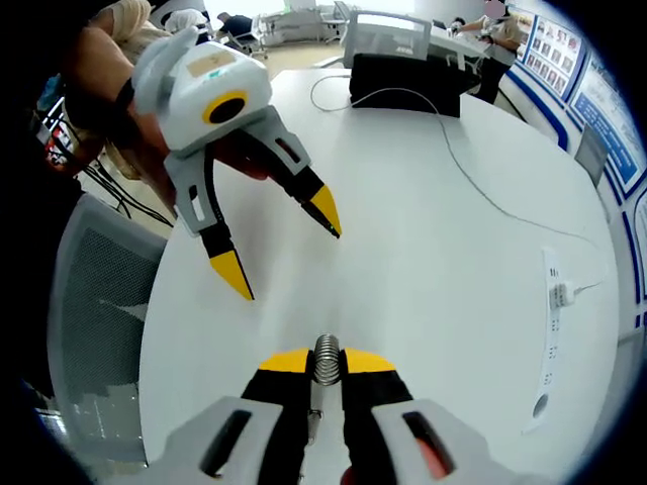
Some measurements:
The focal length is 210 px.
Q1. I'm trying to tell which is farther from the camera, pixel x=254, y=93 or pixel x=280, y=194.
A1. pixel x=280, y=194

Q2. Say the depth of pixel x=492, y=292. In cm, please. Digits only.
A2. 19.3

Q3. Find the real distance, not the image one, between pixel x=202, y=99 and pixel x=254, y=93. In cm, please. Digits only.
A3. 3.0

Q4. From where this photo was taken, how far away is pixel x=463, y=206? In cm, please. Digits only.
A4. 23.5

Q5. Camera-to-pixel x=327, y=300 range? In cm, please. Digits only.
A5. 20.6

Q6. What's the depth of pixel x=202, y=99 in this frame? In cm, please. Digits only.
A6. 6.9

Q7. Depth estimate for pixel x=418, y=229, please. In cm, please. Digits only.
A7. 22.8

